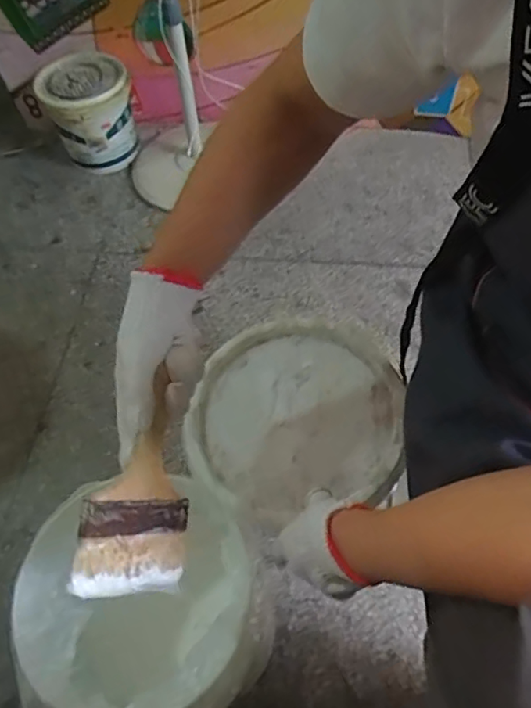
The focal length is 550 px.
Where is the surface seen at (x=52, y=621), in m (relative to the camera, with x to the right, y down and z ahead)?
(-0.223, 0.280, 0.573)

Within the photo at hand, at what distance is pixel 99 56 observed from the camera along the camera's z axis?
153.9cm

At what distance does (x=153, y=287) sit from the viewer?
0.468 m

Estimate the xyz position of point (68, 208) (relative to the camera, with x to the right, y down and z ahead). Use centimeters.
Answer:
(-55.7, -41.1, 154.2)

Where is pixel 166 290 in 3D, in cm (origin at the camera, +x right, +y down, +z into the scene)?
(-8.5, -5.5, 47.3)

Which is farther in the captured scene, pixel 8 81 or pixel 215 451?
pixel 8 81

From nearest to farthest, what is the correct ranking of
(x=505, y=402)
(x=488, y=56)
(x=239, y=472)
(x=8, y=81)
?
1. (x=488, y=56)
2. (x=505, y=402)
3. (x=239, y=472)
4. (x=8, y=81)

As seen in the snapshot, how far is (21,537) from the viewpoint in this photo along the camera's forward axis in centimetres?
107.2

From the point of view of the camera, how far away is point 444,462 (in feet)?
1.297

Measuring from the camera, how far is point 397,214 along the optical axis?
146.1 cm

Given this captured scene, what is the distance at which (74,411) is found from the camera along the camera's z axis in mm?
1194

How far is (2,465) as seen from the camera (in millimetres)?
1151

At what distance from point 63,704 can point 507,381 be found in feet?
1.628

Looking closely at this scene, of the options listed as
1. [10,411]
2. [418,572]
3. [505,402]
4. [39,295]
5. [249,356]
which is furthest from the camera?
[39,295]

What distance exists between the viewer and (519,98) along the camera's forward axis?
227 mm

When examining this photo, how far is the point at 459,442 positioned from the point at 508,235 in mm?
160

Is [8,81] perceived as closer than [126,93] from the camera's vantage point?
No

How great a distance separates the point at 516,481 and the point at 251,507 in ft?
0.954

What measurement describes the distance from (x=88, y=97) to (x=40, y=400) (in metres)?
0.789

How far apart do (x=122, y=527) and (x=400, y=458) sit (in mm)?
278

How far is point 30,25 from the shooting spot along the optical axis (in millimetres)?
1461

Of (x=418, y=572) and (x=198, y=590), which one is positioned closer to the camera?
(x=418, y=572)

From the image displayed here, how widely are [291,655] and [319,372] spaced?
56.9 cm
